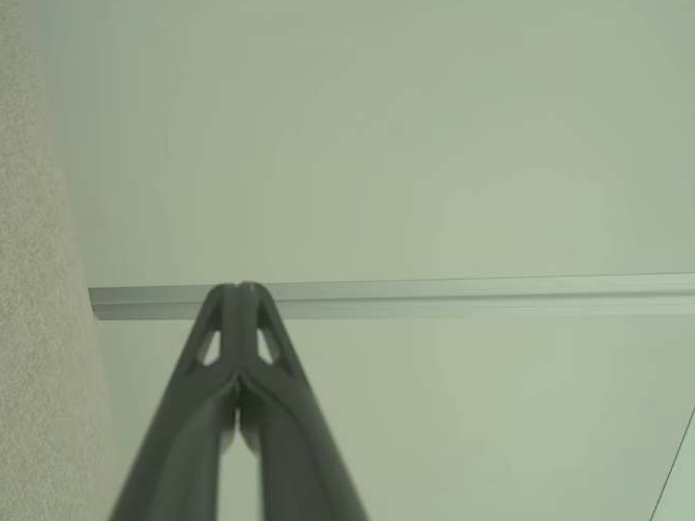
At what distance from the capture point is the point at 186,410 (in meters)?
0.071

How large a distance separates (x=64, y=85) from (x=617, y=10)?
2.245 feet

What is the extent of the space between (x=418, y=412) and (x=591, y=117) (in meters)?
0.504

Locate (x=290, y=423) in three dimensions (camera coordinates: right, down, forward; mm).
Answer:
(-8, 23, 71)

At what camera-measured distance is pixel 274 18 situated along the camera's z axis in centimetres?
62.5

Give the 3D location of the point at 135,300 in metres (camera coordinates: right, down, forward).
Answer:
(-0.321, 0.060, 0.737)

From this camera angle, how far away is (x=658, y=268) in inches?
33.38

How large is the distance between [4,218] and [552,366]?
844 millimetres

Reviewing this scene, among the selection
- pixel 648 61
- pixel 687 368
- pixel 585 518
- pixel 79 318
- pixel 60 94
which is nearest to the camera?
pixel 79 318

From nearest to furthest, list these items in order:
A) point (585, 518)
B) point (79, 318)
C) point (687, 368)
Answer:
point (79, 318)
point (687, 368)
point (585, 518)

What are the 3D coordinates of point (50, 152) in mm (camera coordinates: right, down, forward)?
(-211, -79, 332)

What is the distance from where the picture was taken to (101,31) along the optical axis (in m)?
0.590

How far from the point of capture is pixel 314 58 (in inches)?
25.67

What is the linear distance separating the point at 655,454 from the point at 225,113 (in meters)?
0.928

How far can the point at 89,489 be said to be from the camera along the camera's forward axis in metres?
0.375

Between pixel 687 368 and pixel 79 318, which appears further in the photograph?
pixel 687 368

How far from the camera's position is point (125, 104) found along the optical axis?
62.8cm

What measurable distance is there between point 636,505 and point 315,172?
869mm

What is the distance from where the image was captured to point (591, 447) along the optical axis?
0.977 meters

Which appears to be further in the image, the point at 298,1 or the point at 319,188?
the point at 319,188

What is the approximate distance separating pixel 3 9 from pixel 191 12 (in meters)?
0.361

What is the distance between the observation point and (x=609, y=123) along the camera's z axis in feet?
2.453

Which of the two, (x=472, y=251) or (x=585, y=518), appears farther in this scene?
(x=585, y=518)
